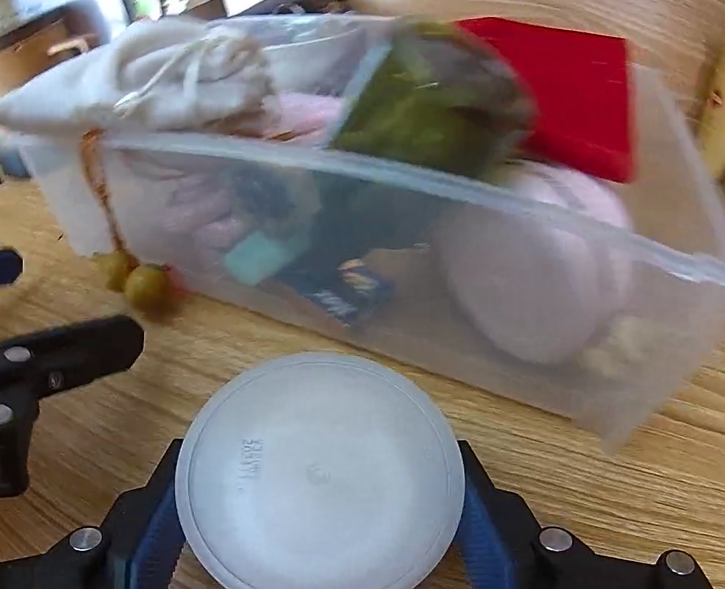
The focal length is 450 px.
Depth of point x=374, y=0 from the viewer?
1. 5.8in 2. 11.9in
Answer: 2
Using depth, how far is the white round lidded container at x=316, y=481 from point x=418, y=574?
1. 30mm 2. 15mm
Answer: 1
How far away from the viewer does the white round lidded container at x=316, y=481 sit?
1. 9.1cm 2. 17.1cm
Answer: 1
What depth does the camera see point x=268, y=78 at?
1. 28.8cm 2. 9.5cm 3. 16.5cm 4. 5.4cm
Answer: 3
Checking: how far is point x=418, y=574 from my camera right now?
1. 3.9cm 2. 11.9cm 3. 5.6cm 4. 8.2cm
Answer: 4
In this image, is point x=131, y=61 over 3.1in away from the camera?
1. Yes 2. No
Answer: 1
